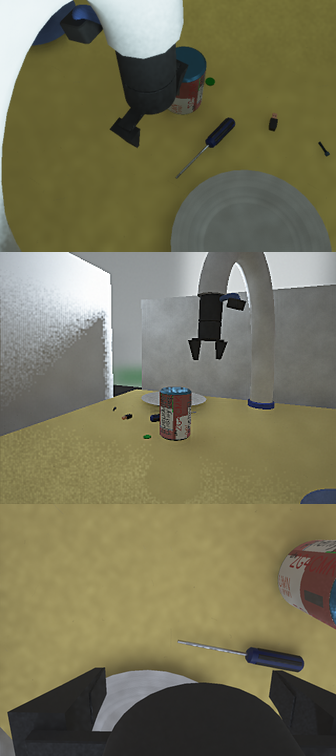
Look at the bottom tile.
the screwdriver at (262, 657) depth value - 12 inches
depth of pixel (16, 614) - 12 inches
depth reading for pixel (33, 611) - 12 inches
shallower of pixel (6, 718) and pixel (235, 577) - pixel (235, 577)
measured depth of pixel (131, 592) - 12 inches
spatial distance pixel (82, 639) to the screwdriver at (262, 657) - 8 inches
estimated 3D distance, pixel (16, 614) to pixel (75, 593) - 3 inches
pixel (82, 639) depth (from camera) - 13 inches
